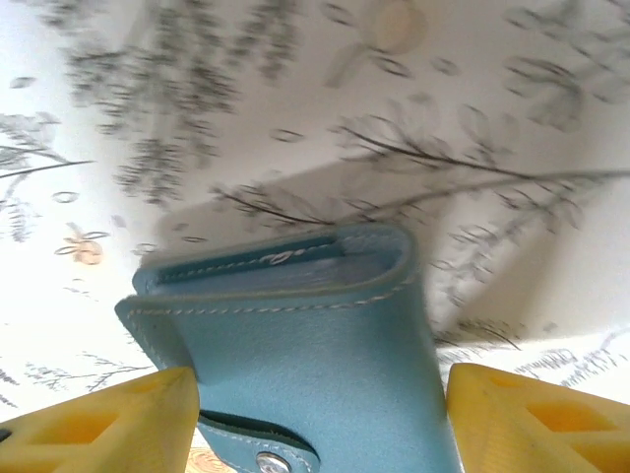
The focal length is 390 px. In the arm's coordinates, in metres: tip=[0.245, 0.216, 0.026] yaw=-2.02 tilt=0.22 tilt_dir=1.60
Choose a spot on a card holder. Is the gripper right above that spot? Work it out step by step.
Card holder: at (315, 365)
Spot straight below the gripper: (322, 382)
Offset right in the picture ~ -0.002 m
Offset up in the picture ~ 0.006 m
Picture right, in the arm's axes = (cos(yaw), sin(yaw)) = (cos(-2.02), sin(-2.02)) = (-0.434, -0.901)
Picture up, in the arm's axes = (-sin(yaw), cos(yaw)) = (0.901, -0.434)
Move = offset right * picture right + offset up * picture up = -0.002 * (-0.434, -0.901) + 0.006 * (0.901, -0.434) = (0.006, -0.001) m
New position = tip + move = (0.245, 0.216) + (0.006, -0.001) = (0.251, 0.215) m
Distance to move = sqrt(0.006**2 + (-0.001)**2) = 0.006 m
Lined up (within 0.02 m)? 0.006 < 0.02, so yes
